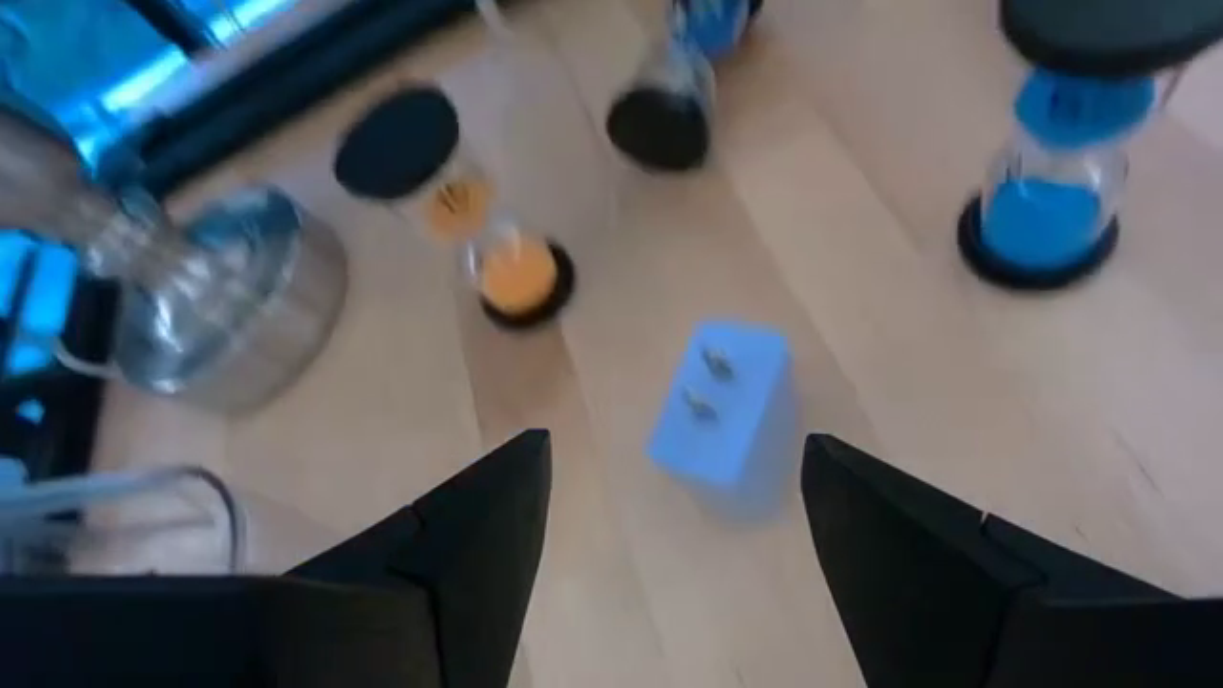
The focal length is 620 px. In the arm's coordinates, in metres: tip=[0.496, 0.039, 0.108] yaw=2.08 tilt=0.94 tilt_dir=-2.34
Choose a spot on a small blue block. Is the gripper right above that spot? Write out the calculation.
Small blue block: pixel (723, 442)
Where the gripper would land: (777, 573)
Gap right in the image ≈ -0.002 m
Gap up in the image ≈ 0.024 m
Image right, in the arm's axes = (cos(yaw), sin(yaw)) = (cos(2.08), sin(2.08)) = (-0.487, 0.873)
Image up, in the arm's axes = (-sin(yaw), cos(yaw)) = (-0.873, -0.487)
Move = gap right × image right + gap up × image up = -0.002 × (-0.487, 0.873) + 0.024 × (-0.873, -0.487) = (-0.020, -0.013) m
Target = tip + move = (0.496, 0.039) + (-0.020, -0.013) = (0.476, 0.026) m
Distance to move = √((-0.020)² + (-0.013)²) = 0.024 m
Lined up (within 0.02 m)? 0.024 ≥ 0.02, so no
